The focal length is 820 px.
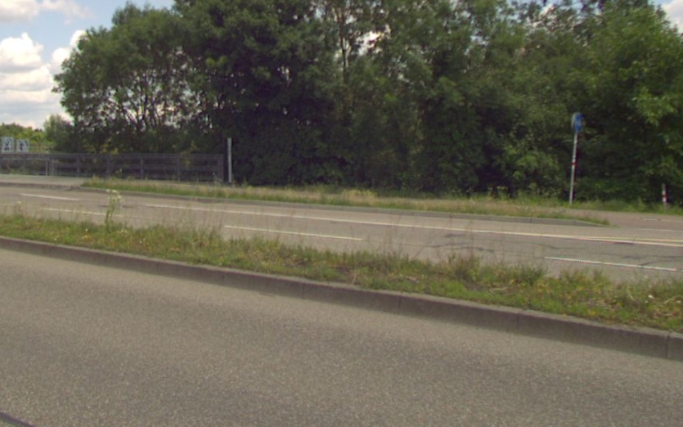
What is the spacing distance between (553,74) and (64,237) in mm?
25672

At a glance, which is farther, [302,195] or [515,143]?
[515,143]

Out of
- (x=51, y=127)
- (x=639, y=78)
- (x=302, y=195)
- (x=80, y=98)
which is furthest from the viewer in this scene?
(x=51, y=127)

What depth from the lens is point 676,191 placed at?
27.0 m

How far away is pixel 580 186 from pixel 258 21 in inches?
453

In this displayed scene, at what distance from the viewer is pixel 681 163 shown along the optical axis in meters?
26.7

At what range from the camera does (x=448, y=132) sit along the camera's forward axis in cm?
2767

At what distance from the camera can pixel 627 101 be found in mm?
26746

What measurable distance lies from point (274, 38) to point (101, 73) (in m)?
7.91

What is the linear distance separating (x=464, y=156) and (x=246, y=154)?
8.21 meters

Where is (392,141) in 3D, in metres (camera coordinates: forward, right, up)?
(28.68, 1.69, 2.45)

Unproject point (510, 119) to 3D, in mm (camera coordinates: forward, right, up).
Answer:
(28159, 5517, 3065)

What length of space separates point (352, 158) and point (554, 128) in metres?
6.98

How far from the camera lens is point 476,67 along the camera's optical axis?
27.9 metres

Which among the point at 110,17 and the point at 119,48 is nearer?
the point at 119,48

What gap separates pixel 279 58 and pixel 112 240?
18.8 m

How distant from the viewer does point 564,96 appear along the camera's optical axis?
31943 mm

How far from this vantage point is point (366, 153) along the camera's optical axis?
28.7 meters

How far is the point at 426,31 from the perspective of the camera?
1012 inches

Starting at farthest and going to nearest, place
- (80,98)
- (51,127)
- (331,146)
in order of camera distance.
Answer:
(51,127)
(80,98)
(331,146)

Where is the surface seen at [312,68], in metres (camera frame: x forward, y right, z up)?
(27.13, -0.96, 4.71)

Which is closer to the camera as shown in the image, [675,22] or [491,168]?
[675,22]

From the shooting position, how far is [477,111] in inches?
1104
